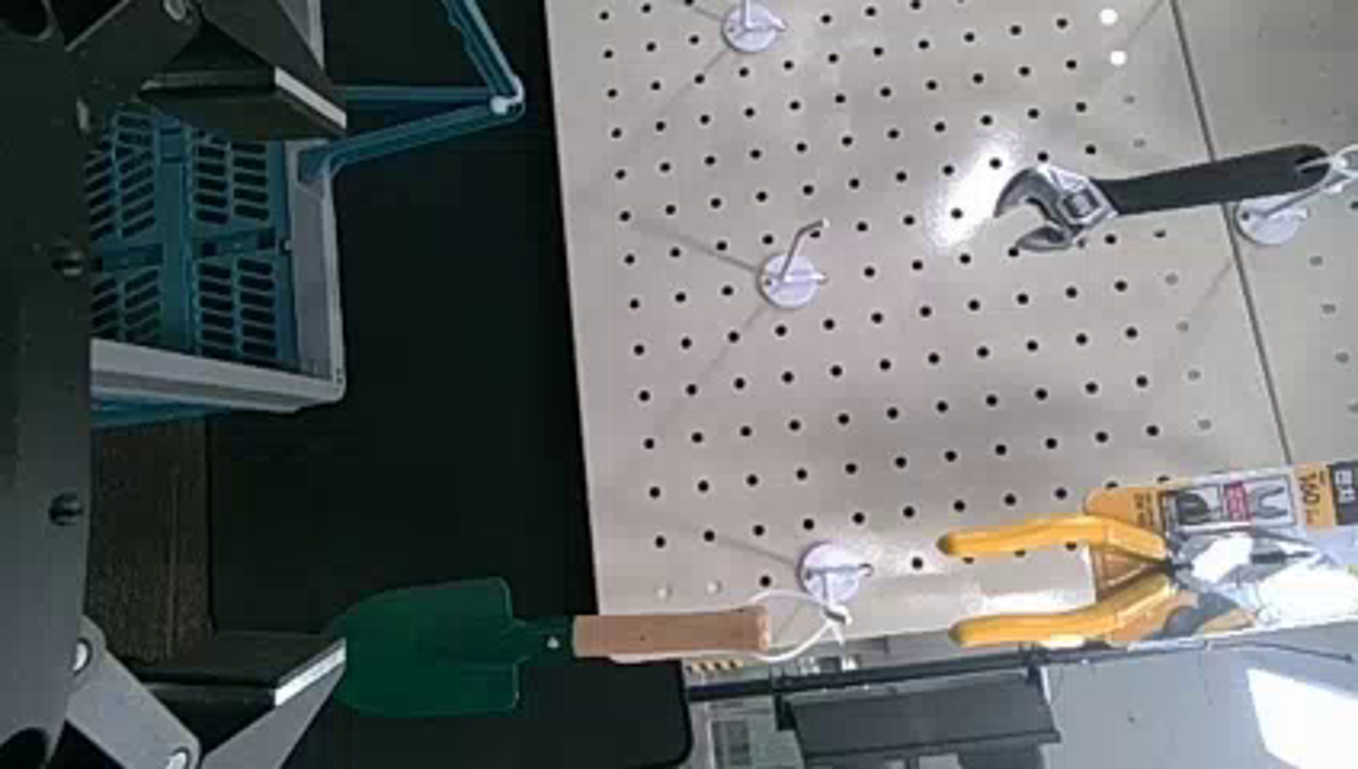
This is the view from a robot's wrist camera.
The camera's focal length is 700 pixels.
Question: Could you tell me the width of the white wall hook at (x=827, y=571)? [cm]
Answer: 3.4 cm

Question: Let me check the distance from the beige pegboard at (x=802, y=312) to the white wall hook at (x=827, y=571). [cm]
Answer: 15.3 cm

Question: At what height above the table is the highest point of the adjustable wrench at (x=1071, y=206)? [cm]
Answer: 12.2 cm

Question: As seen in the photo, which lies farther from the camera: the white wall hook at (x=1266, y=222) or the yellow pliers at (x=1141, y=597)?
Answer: the white wall hook

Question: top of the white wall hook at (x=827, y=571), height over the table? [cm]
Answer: 2.7 cm

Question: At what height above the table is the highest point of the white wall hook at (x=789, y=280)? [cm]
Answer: 2.9 cm

